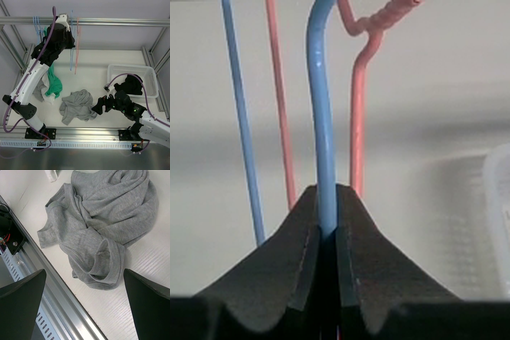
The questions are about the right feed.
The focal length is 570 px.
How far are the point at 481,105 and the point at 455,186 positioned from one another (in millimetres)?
110

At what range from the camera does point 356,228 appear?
110mm

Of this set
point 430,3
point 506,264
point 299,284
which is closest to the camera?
point 299,284

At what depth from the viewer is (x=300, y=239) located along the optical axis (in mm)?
104

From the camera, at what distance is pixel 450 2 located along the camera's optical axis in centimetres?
70.2

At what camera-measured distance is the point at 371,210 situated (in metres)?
0.591

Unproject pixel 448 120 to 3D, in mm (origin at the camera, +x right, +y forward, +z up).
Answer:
(125, 647, 58)

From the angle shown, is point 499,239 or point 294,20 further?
point 294,20

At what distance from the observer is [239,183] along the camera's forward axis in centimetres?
56.6

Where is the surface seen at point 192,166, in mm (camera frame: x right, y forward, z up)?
(-146, 559, 4)

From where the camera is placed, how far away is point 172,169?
0.553 m

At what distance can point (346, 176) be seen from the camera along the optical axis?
1.955ft

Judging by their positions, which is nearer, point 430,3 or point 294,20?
point 294,20

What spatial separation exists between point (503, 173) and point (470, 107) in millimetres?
134

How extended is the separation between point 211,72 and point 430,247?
0.294 m

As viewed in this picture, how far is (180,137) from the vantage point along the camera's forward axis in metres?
0.565

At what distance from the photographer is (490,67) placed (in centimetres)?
68.5

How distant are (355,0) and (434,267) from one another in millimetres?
323

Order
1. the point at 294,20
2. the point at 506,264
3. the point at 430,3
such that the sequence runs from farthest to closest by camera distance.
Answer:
1. the point at 430,3
2. the point at 294,20
3. the point at 506,264

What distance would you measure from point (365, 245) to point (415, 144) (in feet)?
1.752

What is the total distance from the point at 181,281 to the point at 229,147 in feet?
0.454

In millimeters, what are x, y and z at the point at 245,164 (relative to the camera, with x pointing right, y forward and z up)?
(-95, 573, 6)
